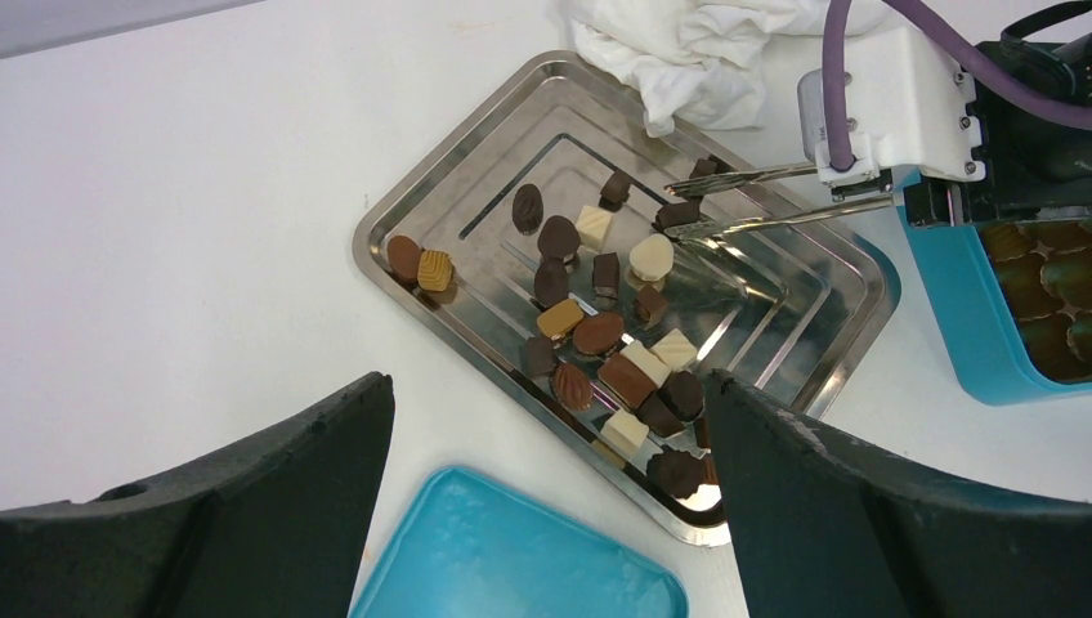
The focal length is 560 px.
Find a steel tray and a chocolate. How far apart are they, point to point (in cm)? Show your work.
Steel tray: at (783, 295), depth ≈ 41.0 cm
Chocolate: at (528, 196), depth ≈ 42.6 cm
Difference in the image plane ≈ 20.4 cm
Depth difference = 42.6 − 41.0 = 1.6 cm
Distance = √(difference in the image plane² + depth difference²) = √(20.4² + 1.6²) = 20.5 cm
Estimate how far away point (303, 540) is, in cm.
9.3
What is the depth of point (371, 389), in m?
0.128
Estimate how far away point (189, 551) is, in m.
0.065
